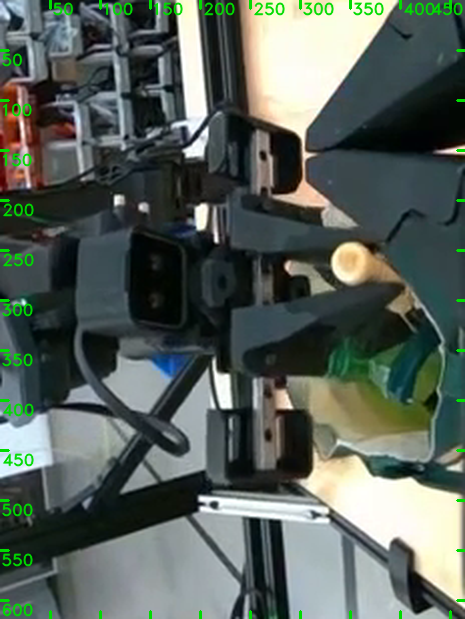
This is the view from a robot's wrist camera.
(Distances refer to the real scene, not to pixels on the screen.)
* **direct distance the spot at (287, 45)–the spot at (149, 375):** 2972 mm
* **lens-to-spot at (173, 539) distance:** 4028 mm
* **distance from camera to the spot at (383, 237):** 75 mm
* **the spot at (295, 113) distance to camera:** 654 mm
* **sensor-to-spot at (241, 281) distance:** 321 mm
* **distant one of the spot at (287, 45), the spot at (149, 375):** the spot at (149, 375)
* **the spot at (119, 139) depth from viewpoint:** 2394 mm
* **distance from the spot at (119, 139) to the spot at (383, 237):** 2447 mm
